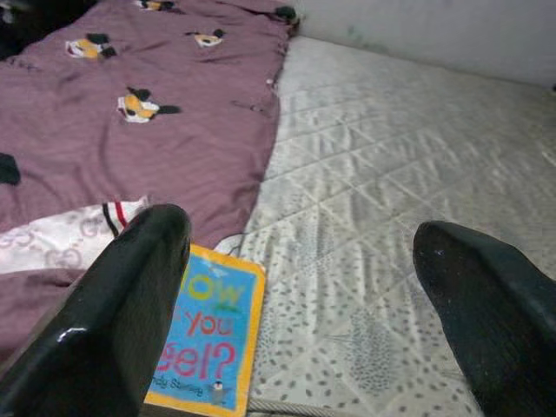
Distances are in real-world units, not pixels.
The estimated distance from pixel (309, 78) to pixel (49, 202) is 81.4 cm.
Pixel (458, 124) has a depth from the camera of 104.1 cm.
Of pixel (142, 69) and pixel (309, 78), the one sitting further away is pixel (309, 78).
Out of pixel (201, 92) and pixel (49, 202), closest to the camera is pixel (49, 202).
Looking through the camera, pixel (198, 214) is about 54.4 cm away.
